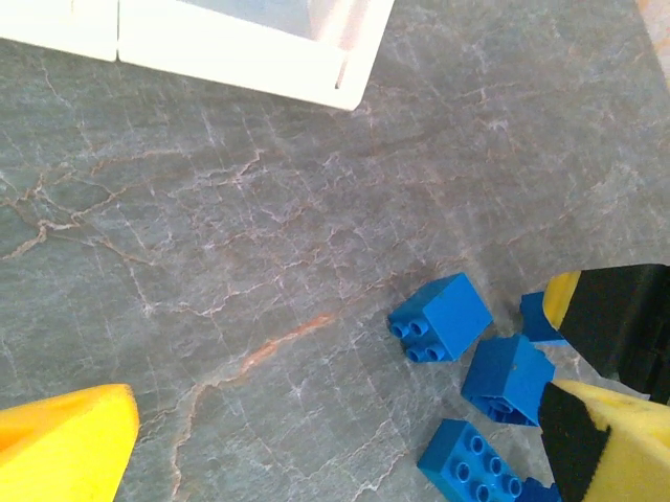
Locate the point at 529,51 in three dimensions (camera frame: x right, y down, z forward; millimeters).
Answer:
(190, -191, 389)

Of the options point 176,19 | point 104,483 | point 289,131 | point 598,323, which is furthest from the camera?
point 289,131

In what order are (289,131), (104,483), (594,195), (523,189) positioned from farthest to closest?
1. (594,195)
2. (523,189)
3. (289,131)
4. (104,483)

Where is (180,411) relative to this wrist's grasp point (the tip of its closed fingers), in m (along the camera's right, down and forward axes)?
(-0.065, 0.033, 0.080)

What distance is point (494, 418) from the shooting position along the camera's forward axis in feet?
0.80

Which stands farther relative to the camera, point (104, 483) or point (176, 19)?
point (176, 19)

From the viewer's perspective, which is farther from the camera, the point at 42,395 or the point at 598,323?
the point at 598,323

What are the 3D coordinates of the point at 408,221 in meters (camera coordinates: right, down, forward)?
(0.050, -0.020, 0.261)

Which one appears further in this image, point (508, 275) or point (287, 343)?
point (508, 275)

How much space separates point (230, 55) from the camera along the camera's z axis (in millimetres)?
191

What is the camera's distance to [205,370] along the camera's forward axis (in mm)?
183

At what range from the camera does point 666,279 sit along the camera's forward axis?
0.624 feet

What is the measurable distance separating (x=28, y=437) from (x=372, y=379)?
17.1 cm

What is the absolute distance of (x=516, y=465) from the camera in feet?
0.81

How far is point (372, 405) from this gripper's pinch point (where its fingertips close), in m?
0.13

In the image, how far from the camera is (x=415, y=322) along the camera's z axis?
0.690 feet

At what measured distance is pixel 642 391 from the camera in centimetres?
18.8

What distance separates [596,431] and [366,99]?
242mm

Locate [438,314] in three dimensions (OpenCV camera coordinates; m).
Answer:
(0.055, 0.032, 0.211)

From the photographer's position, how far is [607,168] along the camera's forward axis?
15.52 inches

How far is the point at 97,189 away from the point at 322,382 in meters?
0.14

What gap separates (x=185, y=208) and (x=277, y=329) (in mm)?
74

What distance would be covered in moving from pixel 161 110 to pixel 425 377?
20.2 cm

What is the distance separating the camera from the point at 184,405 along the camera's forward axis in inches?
6.91

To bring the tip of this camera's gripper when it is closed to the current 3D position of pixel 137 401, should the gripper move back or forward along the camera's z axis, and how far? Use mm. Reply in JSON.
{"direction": "forward", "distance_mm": 74}

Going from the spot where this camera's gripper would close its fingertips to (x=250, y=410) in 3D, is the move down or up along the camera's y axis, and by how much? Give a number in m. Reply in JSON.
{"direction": "down", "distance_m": 0.038}

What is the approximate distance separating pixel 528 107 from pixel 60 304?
37.6cm
